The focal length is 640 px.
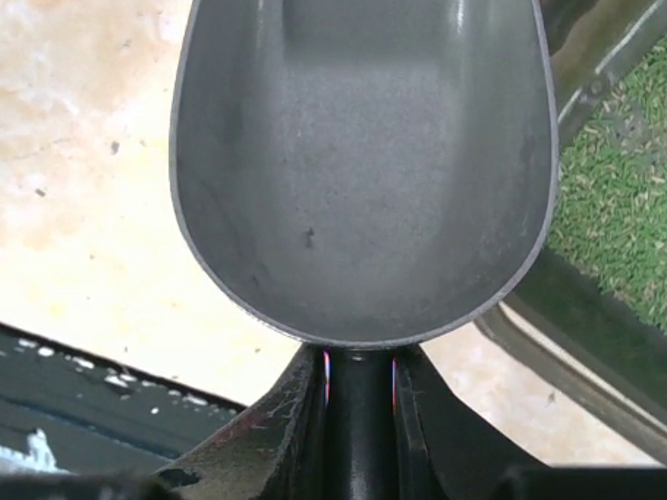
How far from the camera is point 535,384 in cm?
39.1

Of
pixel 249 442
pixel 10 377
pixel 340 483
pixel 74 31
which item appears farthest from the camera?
pixel 10 377

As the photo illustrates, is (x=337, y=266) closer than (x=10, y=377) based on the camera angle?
Yes

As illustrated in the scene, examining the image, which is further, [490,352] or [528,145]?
[490,352]

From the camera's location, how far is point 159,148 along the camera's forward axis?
40.4 cm

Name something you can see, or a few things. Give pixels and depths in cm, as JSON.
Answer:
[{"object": "grey scoop", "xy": [367, 131], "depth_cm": 15.0}]

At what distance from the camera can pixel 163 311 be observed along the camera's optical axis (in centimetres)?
45.3

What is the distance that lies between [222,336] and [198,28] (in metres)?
0.331

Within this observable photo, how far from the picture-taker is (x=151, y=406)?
1.604ft

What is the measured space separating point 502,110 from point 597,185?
213mm

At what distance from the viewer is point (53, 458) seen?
53.6 cm

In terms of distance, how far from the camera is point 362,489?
111mm

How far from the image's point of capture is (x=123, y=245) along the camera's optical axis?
0.441 metres

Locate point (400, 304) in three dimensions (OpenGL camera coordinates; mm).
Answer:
(15, -12, -139)

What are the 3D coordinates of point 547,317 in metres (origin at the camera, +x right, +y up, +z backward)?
(0.109, -0.034, -0.316)

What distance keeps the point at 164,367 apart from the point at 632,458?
1.082ft

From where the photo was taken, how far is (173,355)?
466 mm

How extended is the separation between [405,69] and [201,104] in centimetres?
4.8
